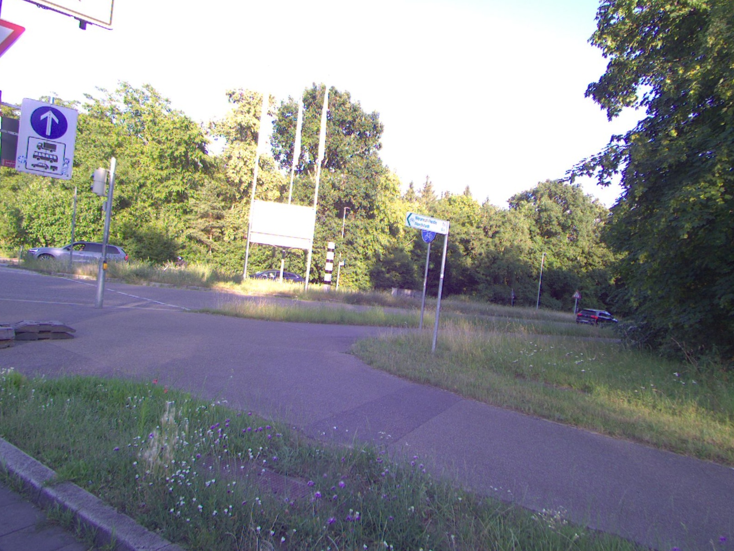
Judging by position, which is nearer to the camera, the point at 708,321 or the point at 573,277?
the point at 708,321

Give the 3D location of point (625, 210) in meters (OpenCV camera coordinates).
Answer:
(5.00, -1.21, 8.82)

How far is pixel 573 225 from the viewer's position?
72639 mm

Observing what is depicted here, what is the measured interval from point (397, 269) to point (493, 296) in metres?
17.0

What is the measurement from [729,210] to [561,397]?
523 cm

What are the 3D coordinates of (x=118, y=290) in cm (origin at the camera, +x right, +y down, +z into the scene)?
(-874, 53, 1587)

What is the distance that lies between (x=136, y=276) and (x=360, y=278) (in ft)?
104

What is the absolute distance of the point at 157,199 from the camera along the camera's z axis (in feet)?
159

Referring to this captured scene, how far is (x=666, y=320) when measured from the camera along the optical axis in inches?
405

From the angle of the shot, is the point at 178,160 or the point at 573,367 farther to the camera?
the point at 178,160

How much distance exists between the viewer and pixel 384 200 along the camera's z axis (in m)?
54.9

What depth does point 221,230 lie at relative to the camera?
52209 millimetres

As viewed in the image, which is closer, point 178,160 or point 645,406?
point 645,406

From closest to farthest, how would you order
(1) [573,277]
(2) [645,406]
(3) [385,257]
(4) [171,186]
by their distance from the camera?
(2) [645,406]
(4) [171,186]
(3) [385,257]
(1) [573,277]

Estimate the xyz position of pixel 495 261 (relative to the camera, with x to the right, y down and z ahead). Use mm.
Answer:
(18241, -1921, 64511)

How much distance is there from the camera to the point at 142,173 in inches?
1983

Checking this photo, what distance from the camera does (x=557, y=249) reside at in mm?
74239

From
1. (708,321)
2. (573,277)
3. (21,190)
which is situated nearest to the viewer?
(708,321)

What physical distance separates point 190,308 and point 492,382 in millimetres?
9870

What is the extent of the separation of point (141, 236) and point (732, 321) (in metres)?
41.5

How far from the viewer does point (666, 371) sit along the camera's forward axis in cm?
926

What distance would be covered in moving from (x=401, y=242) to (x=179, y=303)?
48.8m

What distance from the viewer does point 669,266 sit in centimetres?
1023
